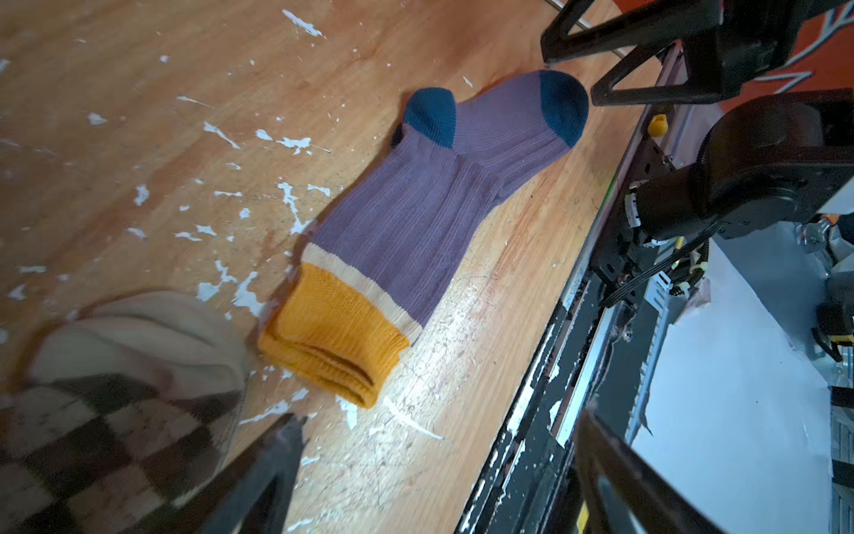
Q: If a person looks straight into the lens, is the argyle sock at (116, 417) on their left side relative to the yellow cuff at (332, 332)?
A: no
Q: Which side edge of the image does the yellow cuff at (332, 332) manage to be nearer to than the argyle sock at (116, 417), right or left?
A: right
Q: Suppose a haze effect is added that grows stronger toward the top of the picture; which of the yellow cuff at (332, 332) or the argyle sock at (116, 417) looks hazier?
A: the yellow cuff
